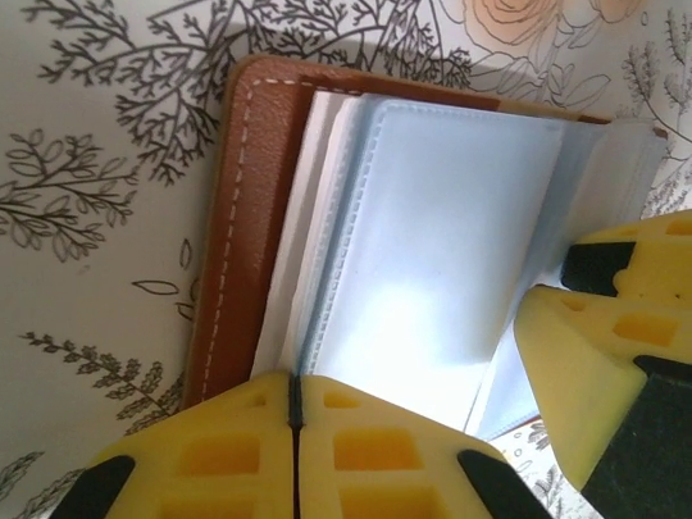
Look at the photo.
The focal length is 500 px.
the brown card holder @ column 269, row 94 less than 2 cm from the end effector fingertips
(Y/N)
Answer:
N
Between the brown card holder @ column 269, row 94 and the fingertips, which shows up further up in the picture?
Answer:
the brown card holder @ column 269, row 94
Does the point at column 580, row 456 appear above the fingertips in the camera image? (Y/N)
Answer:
N
